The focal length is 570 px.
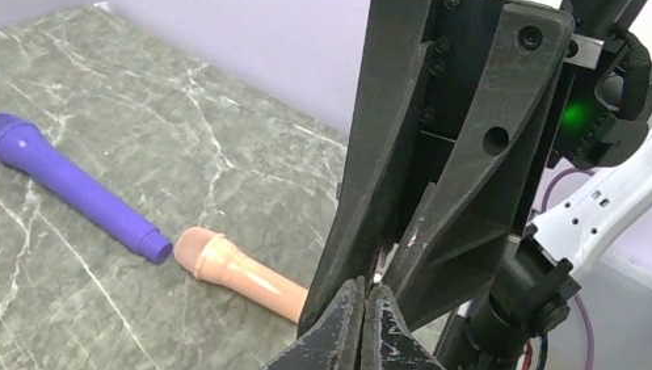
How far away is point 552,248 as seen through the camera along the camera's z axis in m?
0.488

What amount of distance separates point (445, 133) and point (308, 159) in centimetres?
58.1

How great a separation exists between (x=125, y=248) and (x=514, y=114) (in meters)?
0.493

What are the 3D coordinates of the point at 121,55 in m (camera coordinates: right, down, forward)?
(-0.285, -0.180, 0.852)

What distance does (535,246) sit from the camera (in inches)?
19.54

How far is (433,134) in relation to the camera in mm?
196

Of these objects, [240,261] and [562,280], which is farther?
[240,261]

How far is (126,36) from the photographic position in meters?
0.894

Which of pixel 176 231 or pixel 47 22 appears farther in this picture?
pixel 47 22

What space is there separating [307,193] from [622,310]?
434 millimetres

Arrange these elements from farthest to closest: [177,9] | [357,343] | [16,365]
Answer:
[177,9] > [16,365] > [357,343]

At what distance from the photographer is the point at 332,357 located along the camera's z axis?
0.302ft

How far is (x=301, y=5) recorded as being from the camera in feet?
2.704

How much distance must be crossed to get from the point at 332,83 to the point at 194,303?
0.427 meters

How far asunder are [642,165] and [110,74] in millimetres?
668

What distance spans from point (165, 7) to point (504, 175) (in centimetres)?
85.2

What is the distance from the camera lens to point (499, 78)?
0.560ft

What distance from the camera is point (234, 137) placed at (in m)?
0.771

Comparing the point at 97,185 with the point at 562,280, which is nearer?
the point at 562,280

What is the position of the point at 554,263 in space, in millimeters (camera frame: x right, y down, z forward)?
(204, 69, 483)

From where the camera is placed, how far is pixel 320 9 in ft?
2.666

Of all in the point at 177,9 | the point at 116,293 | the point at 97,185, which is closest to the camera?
the point at 116,293

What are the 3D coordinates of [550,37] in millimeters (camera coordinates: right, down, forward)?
(67, -44, 166)
